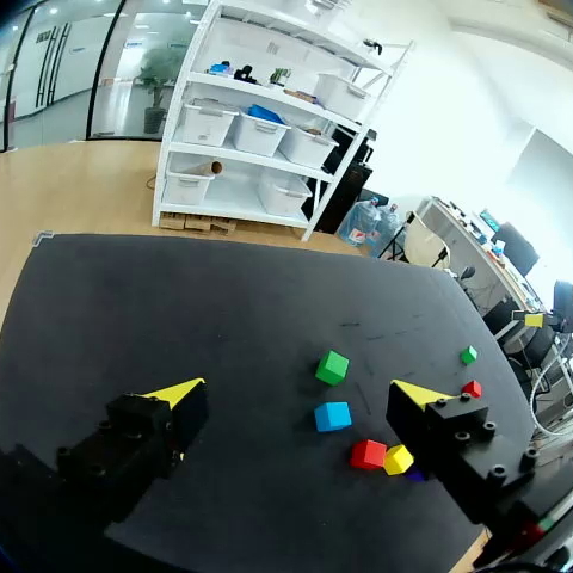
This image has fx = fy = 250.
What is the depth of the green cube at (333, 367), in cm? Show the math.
True size ≈ 4.1 cm
Endpoints: (326, 382), (340, 354)
Apparent size = √((340 − 326)² + (382 − 354)²) = 31 px
Distance = focal length × true size ÷ apparent size = 250 × 4.1 ÷ 31 = 33.1 cm
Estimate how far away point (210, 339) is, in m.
0.291
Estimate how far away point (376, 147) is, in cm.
200.9
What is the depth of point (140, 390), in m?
0.211
